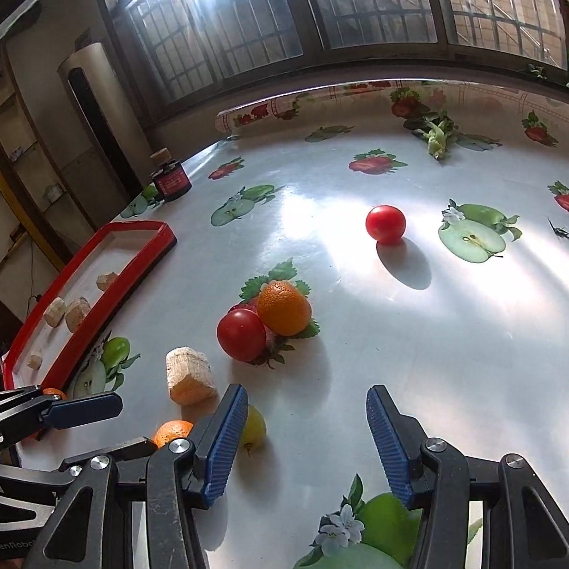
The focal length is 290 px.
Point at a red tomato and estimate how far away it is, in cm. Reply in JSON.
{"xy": [240, 331], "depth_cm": 17.0}
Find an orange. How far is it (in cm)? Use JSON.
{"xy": [284, 310], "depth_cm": 16.9}
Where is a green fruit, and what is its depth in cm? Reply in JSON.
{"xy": [391, 528], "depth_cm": 10.4}
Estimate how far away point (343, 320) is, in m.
0.186
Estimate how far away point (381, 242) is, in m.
0.222
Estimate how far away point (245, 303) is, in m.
0.218
